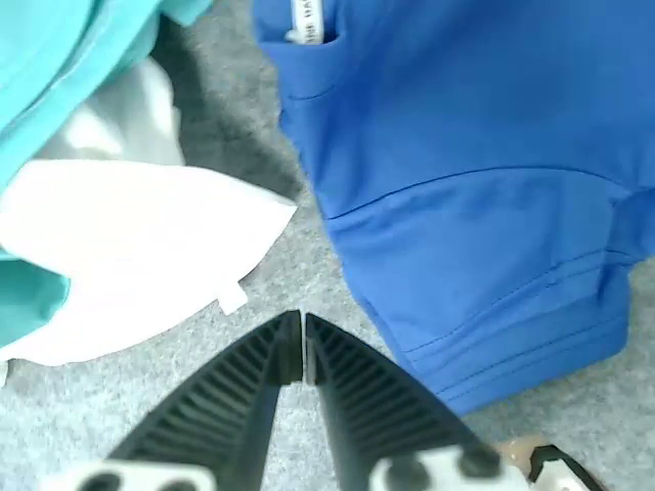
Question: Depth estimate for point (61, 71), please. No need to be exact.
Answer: 0.14 m.

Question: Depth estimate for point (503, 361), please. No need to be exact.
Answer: 0.23 m.

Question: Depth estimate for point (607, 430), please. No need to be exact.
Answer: 0.24 m.

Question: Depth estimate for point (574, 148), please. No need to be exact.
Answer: 0.20 m.

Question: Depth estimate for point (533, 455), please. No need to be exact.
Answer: 0.25 m.

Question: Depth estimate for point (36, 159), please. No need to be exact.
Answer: 0.15 m.

